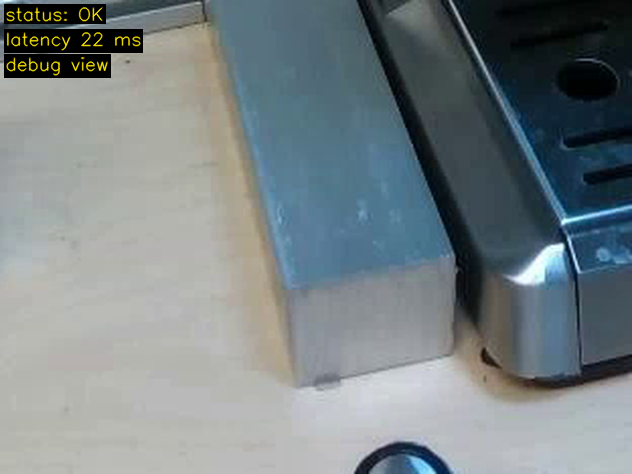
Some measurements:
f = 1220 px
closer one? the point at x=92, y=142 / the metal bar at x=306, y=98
metal bar at x=306, y=98
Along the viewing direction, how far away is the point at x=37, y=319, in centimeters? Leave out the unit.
41.1
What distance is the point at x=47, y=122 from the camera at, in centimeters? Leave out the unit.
47.2
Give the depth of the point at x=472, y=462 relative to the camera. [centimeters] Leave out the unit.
36.8
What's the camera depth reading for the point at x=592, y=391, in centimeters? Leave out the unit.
38.1
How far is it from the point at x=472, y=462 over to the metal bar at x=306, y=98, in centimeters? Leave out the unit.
12.6
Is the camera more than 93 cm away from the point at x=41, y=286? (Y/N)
N.
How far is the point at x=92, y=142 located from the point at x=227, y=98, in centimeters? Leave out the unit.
5.7
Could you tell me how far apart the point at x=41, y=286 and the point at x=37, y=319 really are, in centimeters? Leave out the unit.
1.4
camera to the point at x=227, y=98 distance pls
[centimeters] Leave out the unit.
44.6
